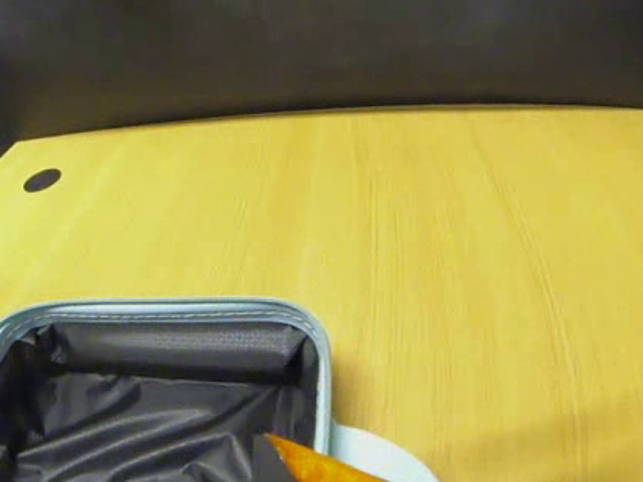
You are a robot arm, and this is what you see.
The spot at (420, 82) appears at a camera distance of 610 mm.
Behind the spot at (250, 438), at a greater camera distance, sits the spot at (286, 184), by 244 mm.
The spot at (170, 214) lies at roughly 492 mm from the camera.
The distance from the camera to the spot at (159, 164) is 568 mm.
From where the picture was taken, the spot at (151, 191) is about 526 mm away.
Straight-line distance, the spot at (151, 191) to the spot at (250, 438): 350 mm.
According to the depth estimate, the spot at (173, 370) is 298 mm from the camera.
